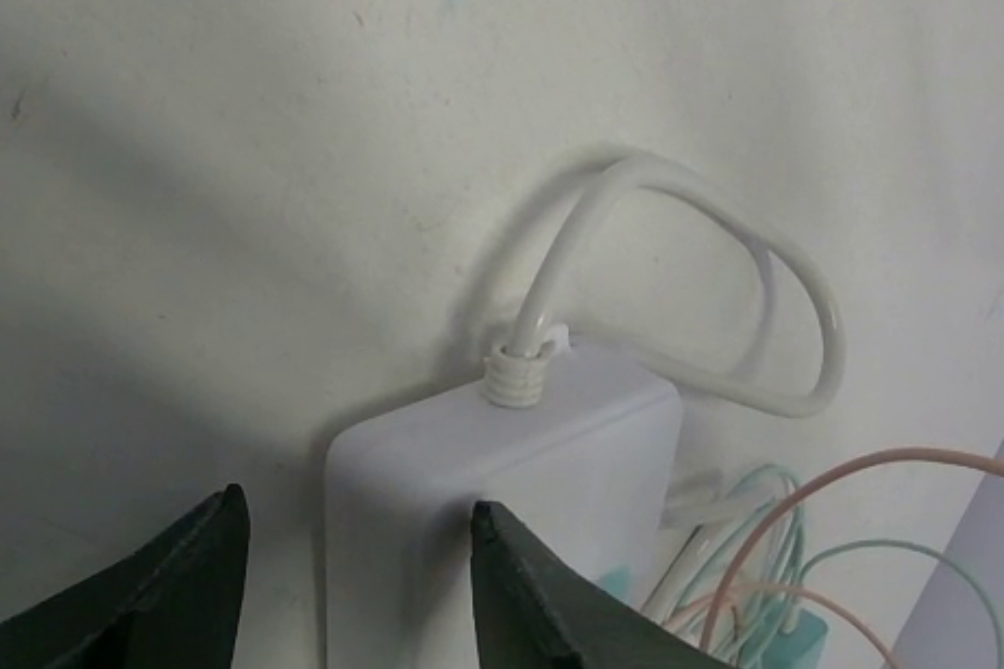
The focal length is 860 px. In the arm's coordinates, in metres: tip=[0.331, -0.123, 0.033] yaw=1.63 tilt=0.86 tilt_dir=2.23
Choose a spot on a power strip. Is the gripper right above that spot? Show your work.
Power strip: pixel (580, 463)
Spot straight below the gripper: (357, 514)
Gap right in the picture ≈ 0.043 m
Gap up in the picture ≈ 0.001 m
Picture right, in the arm's axes = (cos(yaw), sin(yaw)) = (cos(1.63), sin(1.63)) = (-0.059, 0.998)
Picture up, in the arm's axes = (-sin(yaw), cos(yaw)) = (-0.998, -0.059)
Move = gap right × picture right + gap up × picture up = 0.043 × (-0.059, 0.998) + 0.001 × (-0.998, -0.059) = (-0.004, 0.043) m
Target = tip + move = (0.331, -0.123) + (-0.004, 0.043) = (0.327, -0.080) m
Distance to move = √((-0.004)² + 0.043²) = 0.043 m
Lined up (within 0.02 m)? 0.043 ≥ 0.02, so no
